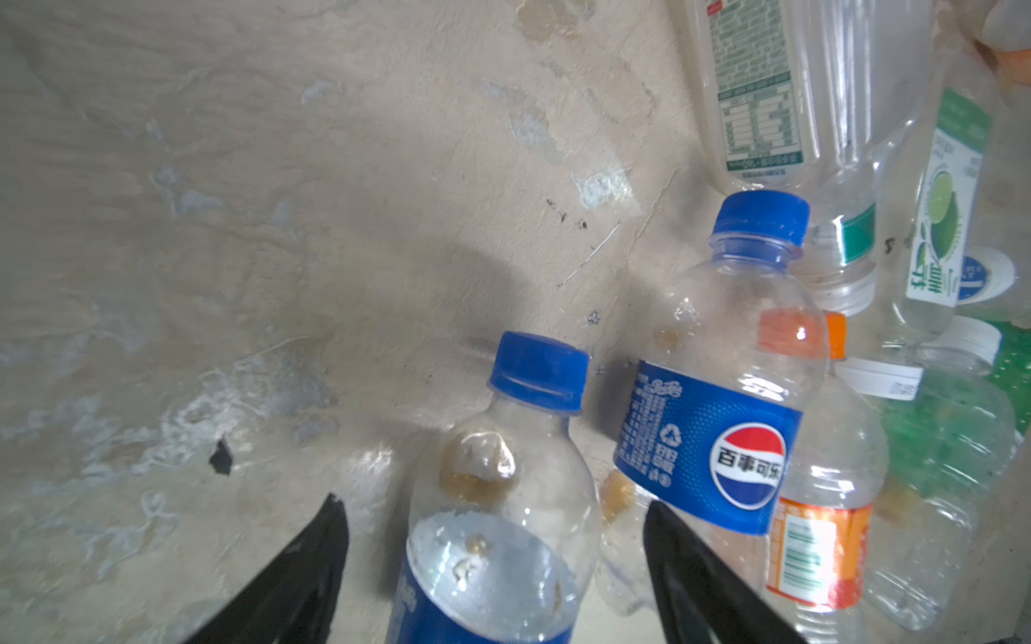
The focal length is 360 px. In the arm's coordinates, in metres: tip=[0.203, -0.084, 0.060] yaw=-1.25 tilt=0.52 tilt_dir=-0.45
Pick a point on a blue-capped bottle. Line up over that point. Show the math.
Blue-capped bottle: pixel (732, 367)
Where the gripper would land: (481, 501)
Offset right in the image ≈ 0.088 m
Offset up in the image ≈ 0.030 m
Image right, in the arm's axes = (cos(yaw), sin(yaw)) = (cos(-1.25), sin(-1.25)) = (0.315, -0.949)
Image up, in the arm's axes = (-sin(yaw), cos(yaw)) = (0.949, 0.315)
Move = offset right * image right + offset up * image up = 0.088 * (0.315, -0.949) + 0.030 * (0.949, 0.315) = (0.056, -0.074) m
New position = tip + move = (0.203, -0.084) + (0.056, -0.074) = (0.259, -0.158) m
Length of the move = sqrt(0.056^2 + (-0.074)^2) = 0.093 m
Lined up before the move (within 0.02 m)? 0.093 >= 0.02, so no
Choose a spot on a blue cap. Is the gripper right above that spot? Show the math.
Blue cap: pixel (538, 374)
Where the gripper would land: (481, 501)
Offset right in the image ≈ 0.020 m
Offset up in the image ≈ 0.031 m
Image right, in the arm's axes = (cos(yaw), sin(yaw)) = (cos(-1.25), sin(-1.25)) = (0.315, -0.949)
Image up, in the arm's axes = (-sin(yaw), cos(yaw)) = (0.949, 0.315)
Move = offset right * image right + offset up * image up = 0.020 * (0.315, -0.949) + 0.031 * (0.949, 0.315) = (0.036, -0.009) m
New position = tip + move = (0.203, -0.084) + (0.036, -0.009) = (0.239, -0.093) m
Length of the move = sqrt(0.036^2 + (-0.009)^2) = 0.037 m
Lined up (within 0.02 m)? 0.037 >= 0.02, so no
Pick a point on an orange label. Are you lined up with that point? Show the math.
Orange label: pixel (818, 538)
Where the gripper would land: (481, 501)
Offset right in the image ≈ 0.138 m
Offset up in the image ≈ -0.039 m
Image right, in the arm's axes = (cos(yaw), sin(yaw)) = (cos(-1.25), sin(-1.25)) = (0.315, -0.949)
Image up, in the arm's axes = (-sin(yaw), cos(yaw)) = (0.949, 0.315)
Move = offset right * image right + offset up * image up = 0.138 * (0.315, -0.949) + (-0.039) * (0.949, 0.315) = (0.006, -0.143) m
New position = tip + move = (0.203, -0.084) + (0.006, -0.143) = (0.209, -0.227) m
Length of the move = sqrt(0.006^2 + (-0.143)^2) = 0.143 m
Lined up (within 0.02 m)? 0.143 >= 0.02, so no
